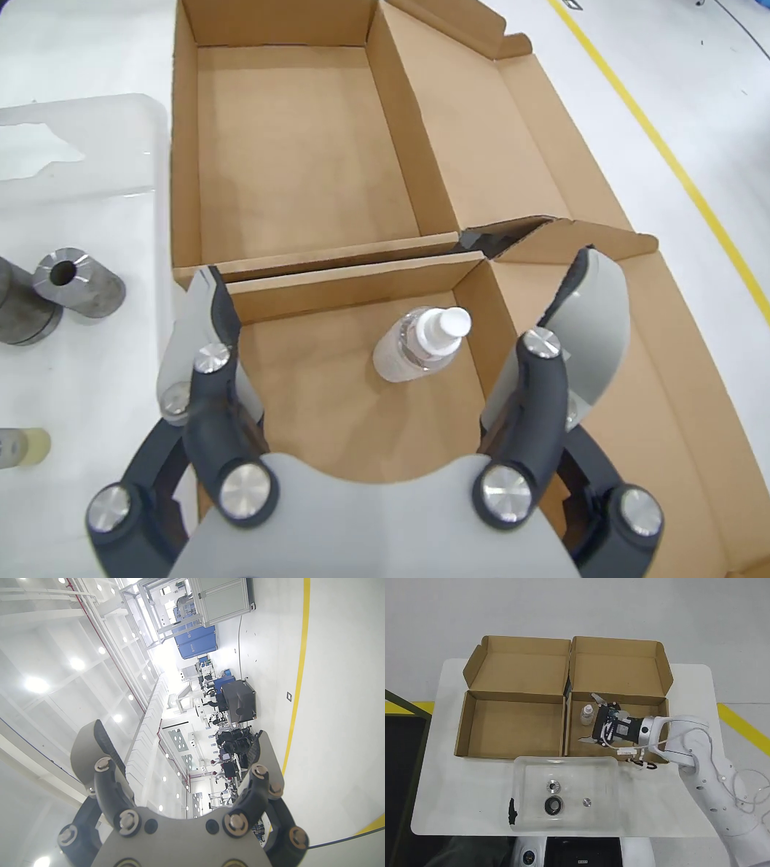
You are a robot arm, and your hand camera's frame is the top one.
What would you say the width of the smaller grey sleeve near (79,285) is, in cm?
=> 3.8 centimeters
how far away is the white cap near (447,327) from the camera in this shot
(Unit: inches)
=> 6.7 inches
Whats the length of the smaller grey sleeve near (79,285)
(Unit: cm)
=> 5.9 centimeters
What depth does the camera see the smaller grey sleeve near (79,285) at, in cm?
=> 22.9 centimeters
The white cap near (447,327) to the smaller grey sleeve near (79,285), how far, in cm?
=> 24.4 centimeters
